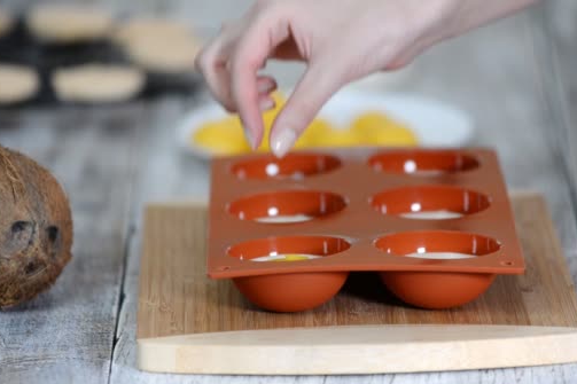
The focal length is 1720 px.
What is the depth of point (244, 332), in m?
0.945
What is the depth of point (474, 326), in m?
0.944
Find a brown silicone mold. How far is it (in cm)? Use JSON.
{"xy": [361, 225], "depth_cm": 98.9}
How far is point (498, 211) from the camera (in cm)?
100.2
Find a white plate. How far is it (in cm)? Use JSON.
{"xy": [356, 103], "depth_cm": 134.2}
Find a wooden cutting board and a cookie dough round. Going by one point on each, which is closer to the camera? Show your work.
Wooden cutting board: at (351, 318), depth ≈ 96.1 cm
Cookie dough round: at (98, 83), depth ≈ 136.7 cm
Comparison: 96.1 < 136.7
Answer: wooden cutting board
